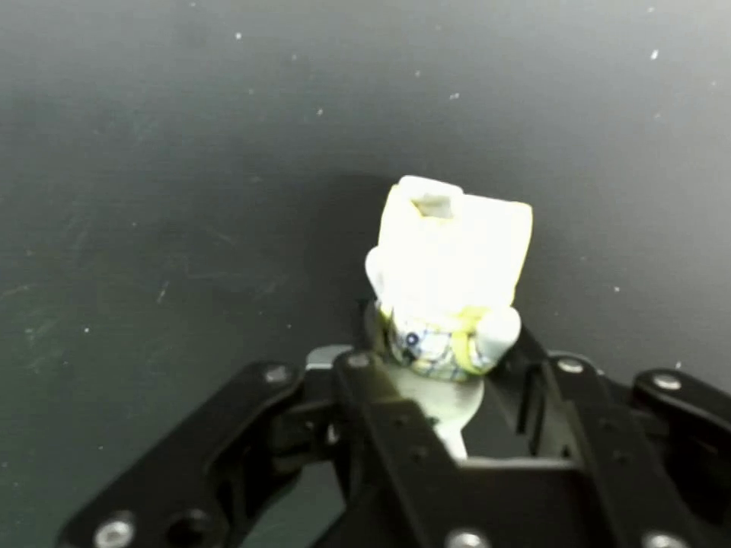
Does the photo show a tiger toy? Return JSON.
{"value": false}

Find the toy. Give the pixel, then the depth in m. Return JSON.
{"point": [454, 259], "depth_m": 0.148}

